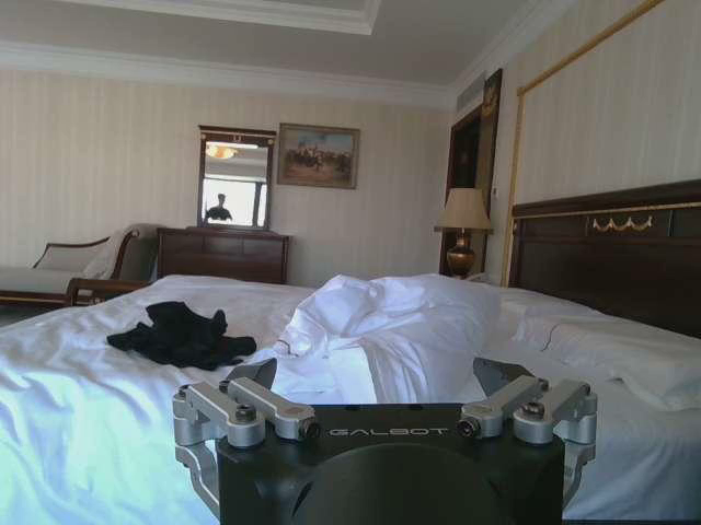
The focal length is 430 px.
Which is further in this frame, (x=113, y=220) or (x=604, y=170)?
(x=113, y=220)

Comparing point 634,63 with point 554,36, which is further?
point 554,36

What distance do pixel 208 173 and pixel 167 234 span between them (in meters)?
0.787

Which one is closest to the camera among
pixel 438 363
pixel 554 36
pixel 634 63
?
pixel 438 363

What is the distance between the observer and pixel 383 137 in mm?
4379

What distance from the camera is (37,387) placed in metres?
0.802

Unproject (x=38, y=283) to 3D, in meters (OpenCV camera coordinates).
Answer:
(-2.606, 0.126, 3.556)

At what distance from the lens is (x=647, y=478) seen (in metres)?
0.890

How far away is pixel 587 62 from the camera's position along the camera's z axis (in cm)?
218.7

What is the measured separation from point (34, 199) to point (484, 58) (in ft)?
14.236

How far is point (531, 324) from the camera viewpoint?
158.2 cm

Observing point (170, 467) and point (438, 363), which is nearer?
point (170, 467)

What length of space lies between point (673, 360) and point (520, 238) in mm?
1705

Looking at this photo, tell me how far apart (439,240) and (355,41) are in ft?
6.758

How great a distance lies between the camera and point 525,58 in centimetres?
286.9

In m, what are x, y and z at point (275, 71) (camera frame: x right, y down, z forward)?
(-0.756, -1.938, 4.218)

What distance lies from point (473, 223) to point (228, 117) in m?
2.664

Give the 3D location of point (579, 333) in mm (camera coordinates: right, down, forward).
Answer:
(718, 204, 1356)

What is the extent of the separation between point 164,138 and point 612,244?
3950 mm

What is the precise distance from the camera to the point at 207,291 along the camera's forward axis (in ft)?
6.270

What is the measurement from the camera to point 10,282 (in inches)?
138.66

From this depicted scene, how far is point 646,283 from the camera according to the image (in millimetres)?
1658

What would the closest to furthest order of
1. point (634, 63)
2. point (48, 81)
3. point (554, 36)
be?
point (634, 63), point (554, 36), point (48, 81)
